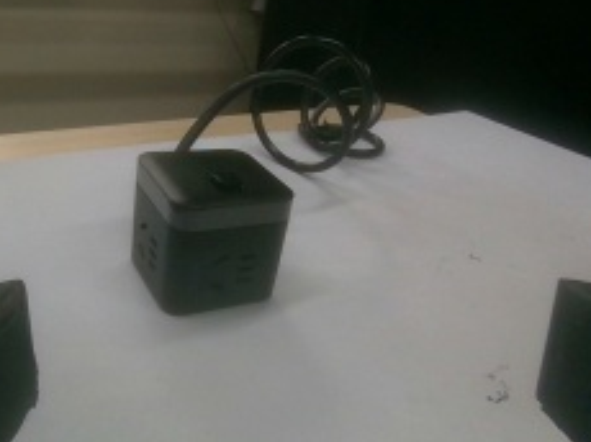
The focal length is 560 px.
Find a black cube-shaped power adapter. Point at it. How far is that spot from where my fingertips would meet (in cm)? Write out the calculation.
Where the fingertips would meet: at (276, 304), depth ≈ 11.4 cm
Black cube-shaped power adapter: at (211, 201), depth ≈ 23.3 cm
Forward = object depth - fingertip depth = 23.3 - 11.4 = 11.9 cm
Right of the fingertips ≈ -1.7 cm
Down from the fingertips ≈ -3.5 cm
Straight-line distance = √(forward² + right² + down²) = √(11.9² + (-1.7)² + (-3.5)²) = 12.5 cm
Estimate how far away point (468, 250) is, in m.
0.35
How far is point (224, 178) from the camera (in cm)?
24.5
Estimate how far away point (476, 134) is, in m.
0.58
